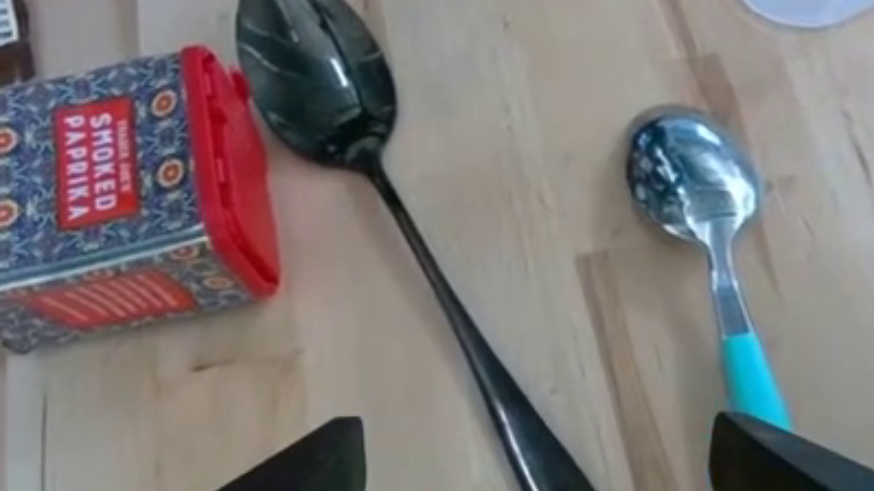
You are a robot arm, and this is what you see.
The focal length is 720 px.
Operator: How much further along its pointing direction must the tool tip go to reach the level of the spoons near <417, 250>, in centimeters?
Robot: The approach-axis offset between the TCP and the spoons near <417, 250> is 11.9 centimeters.
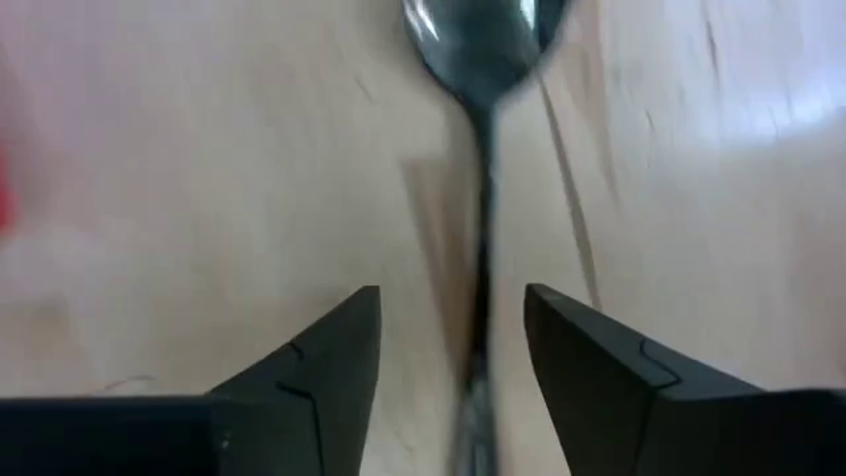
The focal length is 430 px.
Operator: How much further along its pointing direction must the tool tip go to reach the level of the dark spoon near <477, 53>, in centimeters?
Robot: The approach-axis offset between the TCP and the dark spoon near <477, 53> is 3.0 centimeters.
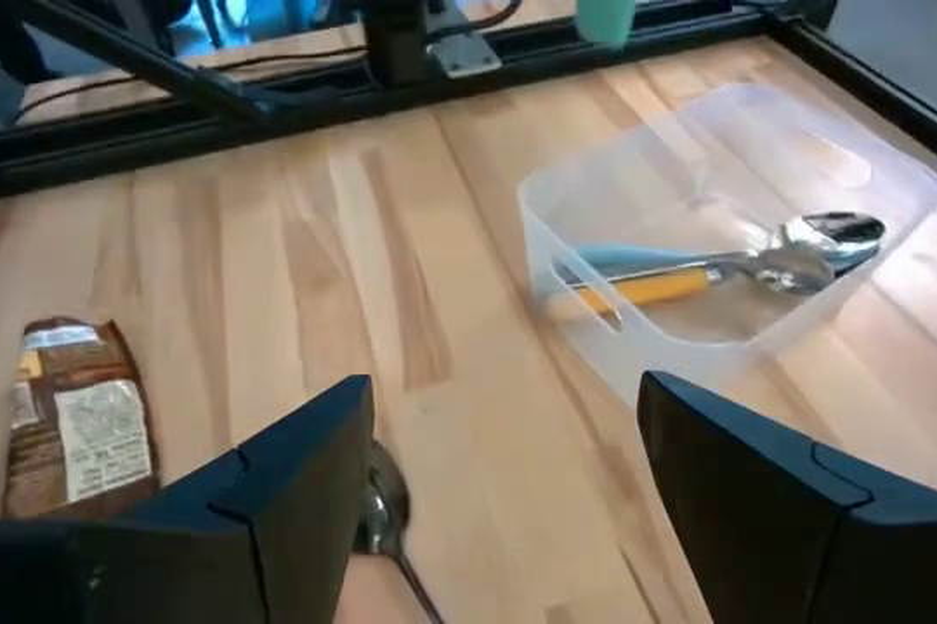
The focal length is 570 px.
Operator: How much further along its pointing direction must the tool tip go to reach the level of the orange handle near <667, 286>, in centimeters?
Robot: The approach-axis offset between the TCP and the orange handle near <667, 286> is 23.3 centimeters.
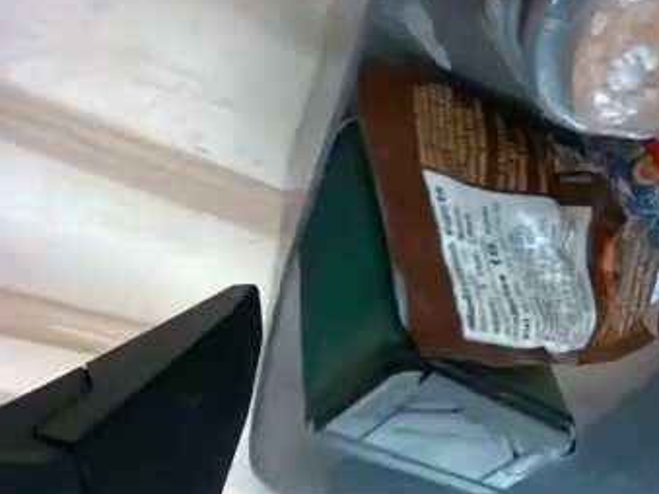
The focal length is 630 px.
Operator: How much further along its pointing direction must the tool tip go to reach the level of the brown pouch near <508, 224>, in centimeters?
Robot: The approach-axis offset between the TCP and the brown pouch near <508, 224> is 4.5 centimeters.
